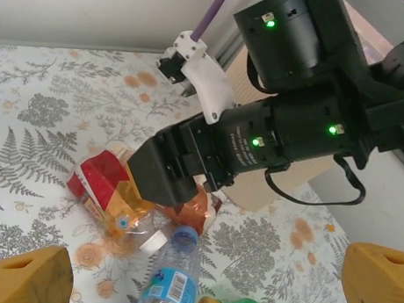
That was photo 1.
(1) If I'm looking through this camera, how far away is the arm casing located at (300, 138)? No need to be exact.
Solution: ~25 centimeters.
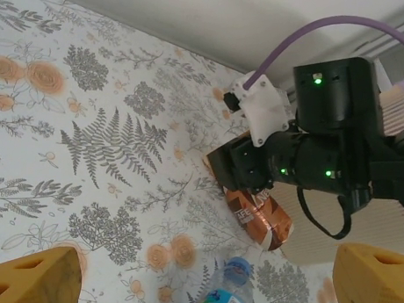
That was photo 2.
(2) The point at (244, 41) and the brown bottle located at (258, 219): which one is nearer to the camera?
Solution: The brown bottle located at (258, 219).
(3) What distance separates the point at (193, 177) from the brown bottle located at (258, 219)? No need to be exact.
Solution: ~11 centimeters.
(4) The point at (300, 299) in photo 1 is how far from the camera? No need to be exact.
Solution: ~53 centimeters.
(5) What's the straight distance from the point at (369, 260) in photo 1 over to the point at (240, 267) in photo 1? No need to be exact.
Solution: ~44 centimeters.
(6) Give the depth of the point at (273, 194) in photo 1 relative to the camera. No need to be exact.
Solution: ~55 centimeters.
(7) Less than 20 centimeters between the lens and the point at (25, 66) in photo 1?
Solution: No.
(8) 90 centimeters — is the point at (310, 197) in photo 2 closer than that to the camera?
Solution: Yes.
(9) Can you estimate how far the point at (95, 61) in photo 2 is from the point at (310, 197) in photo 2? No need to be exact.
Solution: ~36 centimeters.
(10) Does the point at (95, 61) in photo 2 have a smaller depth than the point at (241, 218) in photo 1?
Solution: Yes.
